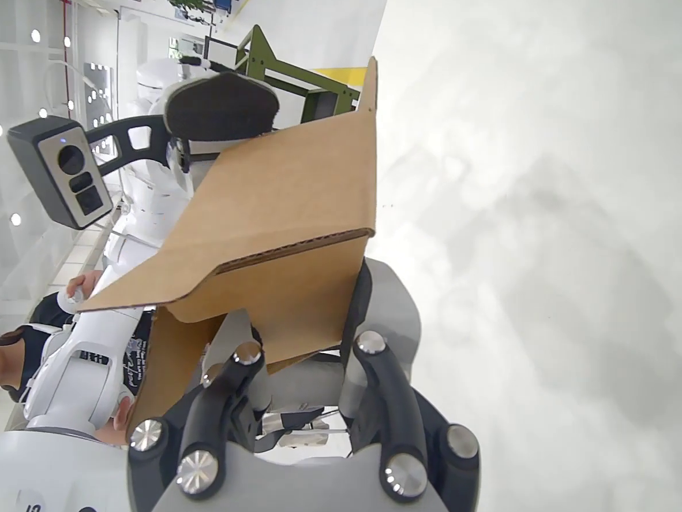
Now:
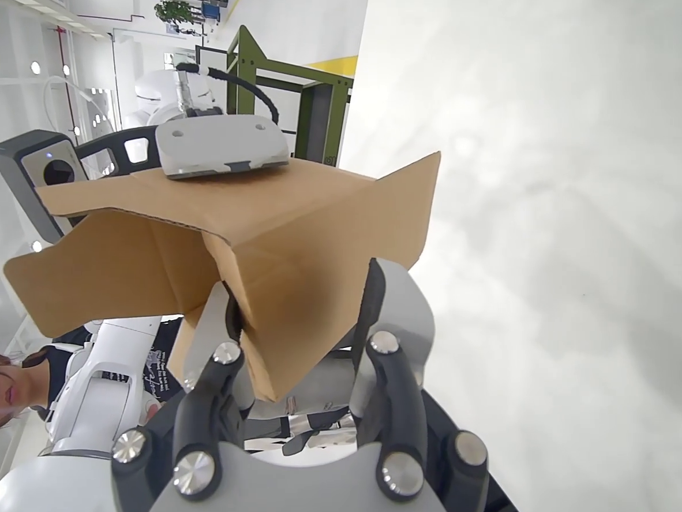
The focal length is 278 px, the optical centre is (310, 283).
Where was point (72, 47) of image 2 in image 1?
[76, 19]
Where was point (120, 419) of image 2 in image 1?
[98, 400]
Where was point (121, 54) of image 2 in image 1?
[126, 32]
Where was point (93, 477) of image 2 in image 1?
[68, 454]
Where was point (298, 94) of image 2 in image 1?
[302, 98]
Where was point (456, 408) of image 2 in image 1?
hidden
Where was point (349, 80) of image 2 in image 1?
[355, 92]
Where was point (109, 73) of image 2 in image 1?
[111, 51]
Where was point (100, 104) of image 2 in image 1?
[97, 81]
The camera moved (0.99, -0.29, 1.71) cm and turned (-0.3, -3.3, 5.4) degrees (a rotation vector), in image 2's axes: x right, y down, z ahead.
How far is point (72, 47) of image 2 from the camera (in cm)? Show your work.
Same point in image 1: (76, 19)
Lens distortion: too large to triangulate
Depth ≈ 459.4 cm
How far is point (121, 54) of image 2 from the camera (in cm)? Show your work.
Same point in image 1: (126, 32)
Lens distortion: too large to triangulate
Depth ≈ 462.2 cm
